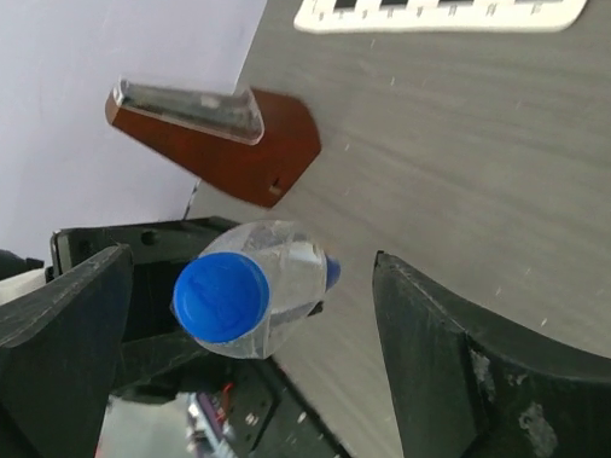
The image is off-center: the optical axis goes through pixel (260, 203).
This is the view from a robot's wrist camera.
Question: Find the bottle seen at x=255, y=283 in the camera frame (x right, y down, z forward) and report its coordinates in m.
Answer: (-0.002, 0.026, 0.171)

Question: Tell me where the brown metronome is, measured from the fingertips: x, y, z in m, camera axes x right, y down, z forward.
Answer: (-0.015, -0.079, 0.349)

